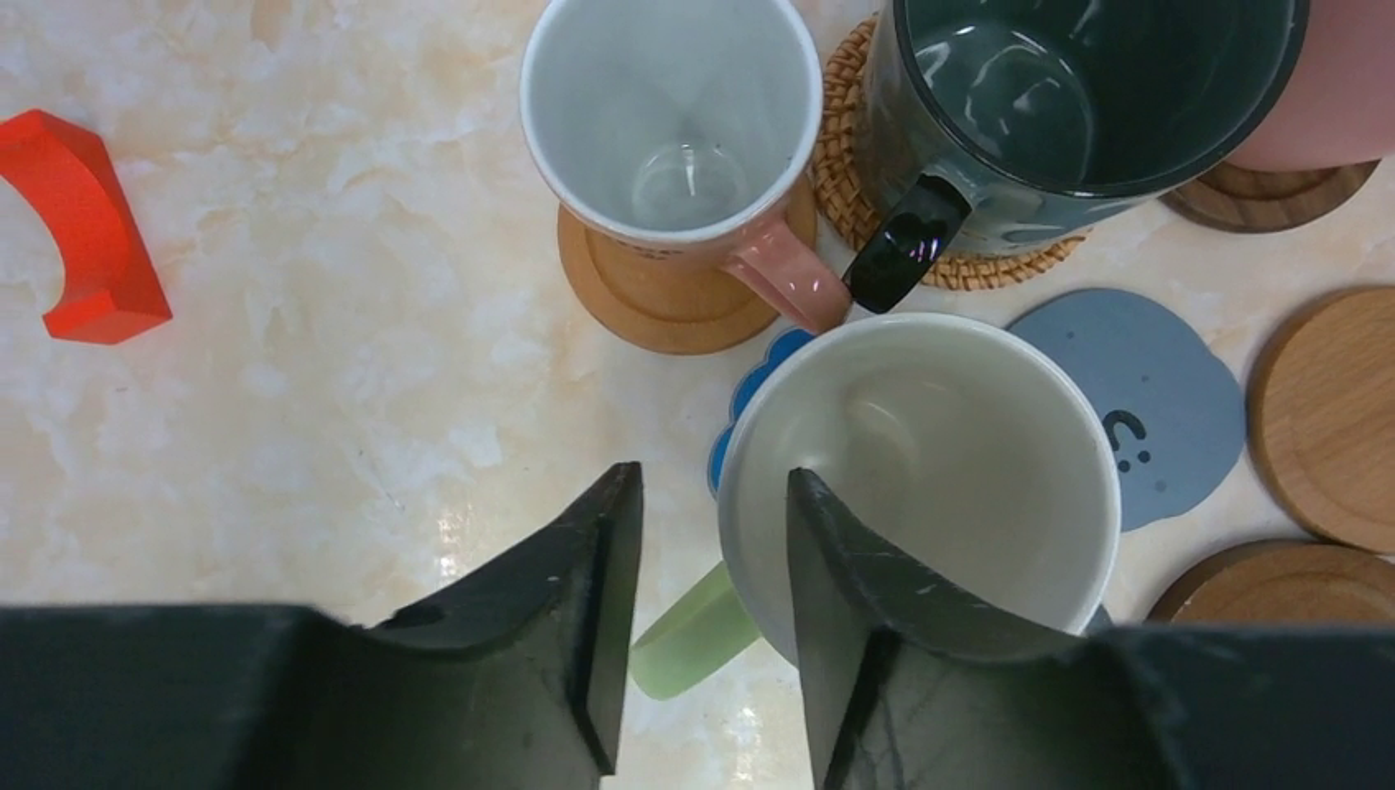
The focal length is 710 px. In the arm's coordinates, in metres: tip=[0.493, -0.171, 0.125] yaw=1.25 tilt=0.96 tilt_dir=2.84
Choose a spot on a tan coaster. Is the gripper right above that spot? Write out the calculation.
Tan coaster: pixel (650, 313)
Going straight down, the gripper lands at: (717, 477)
Gap right in the image ≈ -0.023 m
Gap up in the image ≈ 0.057 m
Image right, in the arm's axes = (cos(yaw), sin(yaw)) = (cos(1.25), sin(1.25)) = (0.315, 0.949)
Image up, in the arm's axes = (-sin(yaw), cos(yaw)) = (-0.949, 0.315)
Move = gap right * image right + gap up * image up = -0.023 * (0.315, 0.949) + 0.057 * (-0.949, 0.315) = (-0.061, -0.004) m
New position = tip + move = (0.493, -0.171) + (-0.061, -0.004) = (0.432, -0.175) m
Length of the move = sqrt((-0.061)^2 + (-0.004)^2) = 0.061 m
Lined up (within 0.02 m)? 0.061 >= 0.02, so no
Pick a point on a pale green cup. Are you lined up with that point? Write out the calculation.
Pale green cup: pixel (922, 478)
Going straight down, the gripper lands at: (717, 477)
Gap right in the image ≈ 0.054 m
Gap up in the image ≈ 0.001 m
Image right, in the arm's axes = (cos(yaw), sin(yaw)) = (cos(1.25), sin(1.25)) = (0.315, 0.949)
Image up, in the arm's axes = (-sin(yaw), cos(yaw)) = (-0.949, 0.315)
Move = gap right * image right + gap up * image up = 0.054 * (0.315, 0.949) + 0.001 * (-0.949, 0.315) = (0.016, 0.052) m
New position = tip + move = (0.493, -0.171) + (0.016, 0.052) = (0.509, -0.119) m
Length of the move = sqrt(0.016^2 + 0.052^2) = 0.054 m
Lined up (within 0.02 m)? 0.054 >= 0.02, so no
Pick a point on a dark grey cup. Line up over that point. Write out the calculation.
Dark grey cup: pixel (1070, 99)
Going straight down, the gripper lands at: (717, 477)
Gap right in the image ≈ 0.117 m
Gap up in the image ≈ 0.125 m
Image right, in the arm's axes = (cos(yaw), sin(yaw)) = (cos(1.25), sin(1.25)) = (0.315, 0.949)
Image up, in the arm's axes = (-sin(yaw), cos(yaw)) = (-0.949, 0.315)
Move = gap right * image right + gap up * image up = 0.117 * (0.315, 0.949) + 0.125 * (-0.949, 0.315) = (-0.082, 0.150) m
New position = tip + move = (0.493, -0.171) + (-0.082, 0.150) = (0.411, -0.021) m
Length of the move = sqrt((-0.082)^2 + 0.150^2) = 0.171 m
Lined up already (within 0.02 m)? 0.171 >= 0.02, so no
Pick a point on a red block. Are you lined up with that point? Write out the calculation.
Red block: pixel (83, 223)
Going straight down, the gripper lands at: (717, 477)
Gap right in the image ≈ -0.226 m
Gap up in the image ≈ 0.089 m
Image right, in the arm's axes = (cos(yaw), sin(yaw)) = (cos(1.25), sin(1.25)) = (0.315, 0.949)
Image up, in the arm's axes = (-sin(yaw), cos(yaw)) = (-0.949, 0.315)
Move = gap right * image right + gap up * image up = -0.226 * (0.315, 0.949) + 0.089 * (-0.949, 0.315) = (-0.156, -0.186) m
New position = tip + move = (0.493, -0.171) + (-0.156, -0.186) = (0.337, -0.357) m
Length of the move = sqrt((-0.156)^2 + (-0.186)^2) = 0.243 m
Lined up (within 0.02 m)? 0.243 >= 0.02, so no
